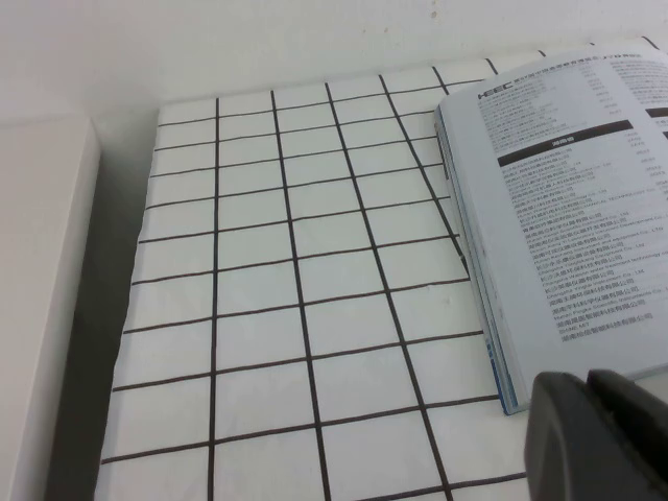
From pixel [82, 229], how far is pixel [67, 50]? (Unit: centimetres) Best guess: 18.0 cm.
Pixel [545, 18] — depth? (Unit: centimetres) Around 60.5 cm.
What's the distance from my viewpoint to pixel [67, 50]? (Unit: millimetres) The camera is 551 mm from pixel [67, 50].
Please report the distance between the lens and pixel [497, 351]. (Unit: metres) I'd estimate 0.331 m.
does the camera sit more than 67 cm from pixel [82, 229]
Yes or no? No.
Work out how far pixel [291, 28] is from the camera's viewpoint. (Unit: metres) Around 0.572 m.
